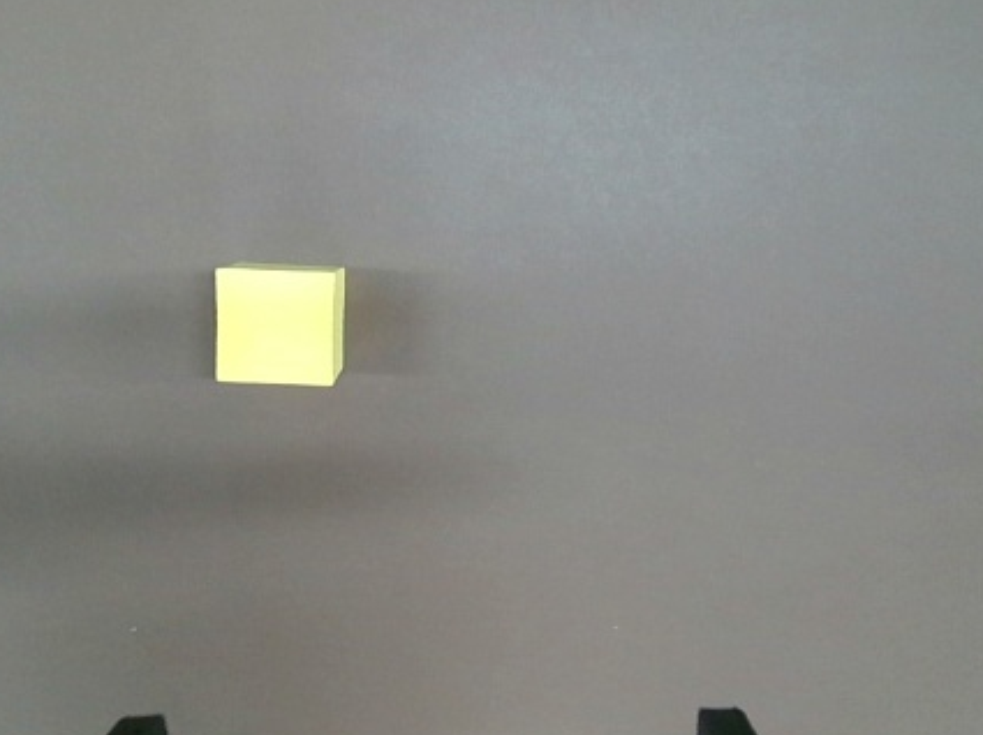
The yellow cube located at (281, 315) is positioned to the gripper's left.
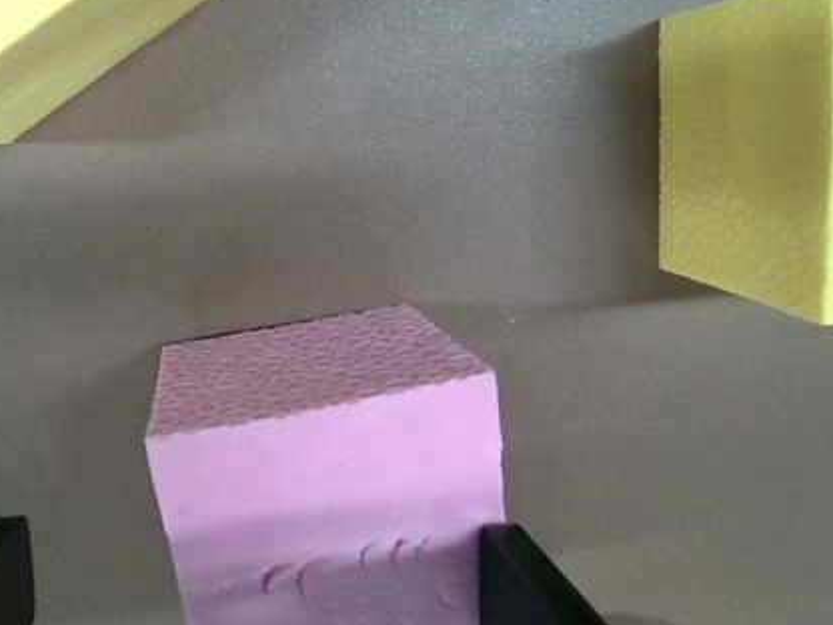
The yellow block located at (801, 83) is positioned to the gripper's right.
